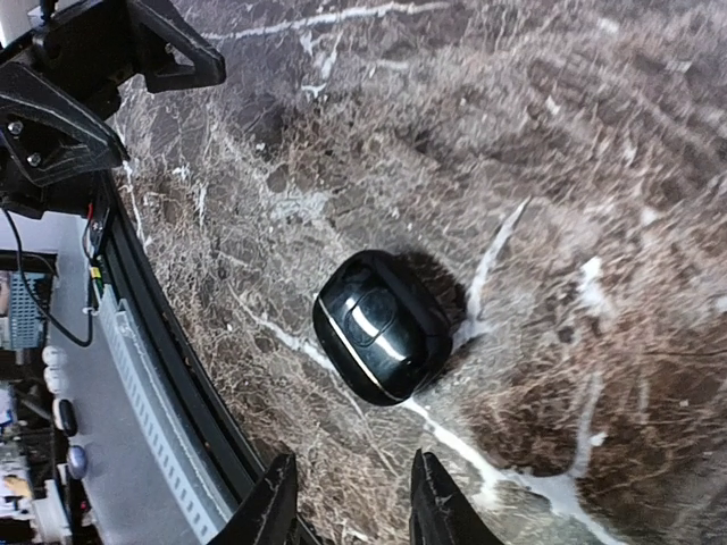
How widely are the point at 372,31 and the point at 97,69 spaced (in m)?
0.15

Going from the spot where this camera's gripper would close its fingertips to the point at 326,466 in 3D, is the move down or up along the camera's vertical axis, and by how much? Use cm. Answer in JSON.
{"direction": "down", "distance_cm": 3.7}

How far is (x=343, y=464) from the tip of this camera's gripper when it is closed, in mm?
74

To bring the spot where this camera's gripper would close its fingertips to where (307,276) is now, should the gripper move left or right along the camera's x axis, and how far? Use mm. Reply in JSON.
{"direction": "left", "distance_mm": 21}

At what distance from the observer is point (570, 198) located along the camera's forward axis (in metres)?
0.11

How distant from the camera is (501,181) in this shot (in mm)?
125

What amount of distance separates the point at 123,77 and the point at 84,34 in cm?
4.7

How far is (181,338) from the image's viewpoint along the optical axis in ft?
0.83

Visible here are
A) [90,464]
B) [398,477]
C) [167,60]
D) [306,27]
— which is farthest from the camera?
[90,464]

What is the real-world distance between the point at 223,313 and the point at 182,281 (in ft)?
0.19

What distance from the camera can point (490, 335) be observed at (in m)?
0.12

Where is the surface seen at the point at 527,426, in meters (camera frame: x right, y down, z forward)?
(0.058, 0.051, 0.114)

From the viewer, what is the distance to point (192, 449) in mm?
238

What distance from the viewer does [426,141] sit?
14.4cm

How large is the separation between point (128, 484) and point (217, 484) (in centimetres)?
20.3

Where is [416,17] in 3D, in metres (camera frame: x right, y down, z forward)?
(0.029, -0.116, 0.149)

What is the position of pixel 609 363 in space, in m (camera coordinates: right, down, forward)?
(0.079, 0.028, 0.100)

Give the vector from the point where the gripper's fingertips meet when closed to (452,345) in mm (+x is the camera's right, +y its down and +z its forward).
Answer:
(32, -28, 30)

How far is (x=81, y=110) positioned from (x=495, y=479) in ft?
0.67

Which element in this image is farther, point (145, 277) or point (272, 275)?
point (145, 277)

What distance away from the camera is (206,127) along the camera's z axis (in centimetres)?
25.2

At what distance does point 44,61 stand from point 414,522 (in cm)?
26.4

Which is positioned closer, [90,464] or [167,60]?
[167,60]

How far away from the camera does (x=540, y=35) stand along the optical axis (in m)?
0.12

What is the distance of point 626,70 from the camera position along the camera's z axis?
96mm

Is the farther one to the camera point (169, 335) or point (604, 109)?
point (169, 335)

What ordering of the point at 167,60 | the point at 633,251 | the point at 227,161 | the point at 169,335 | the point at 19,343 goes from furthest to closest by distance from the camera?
1. the point at 19,343
2. the point at 169,335
3. the point at 227,161
4. the point at 167,60
5. the point at 633,251
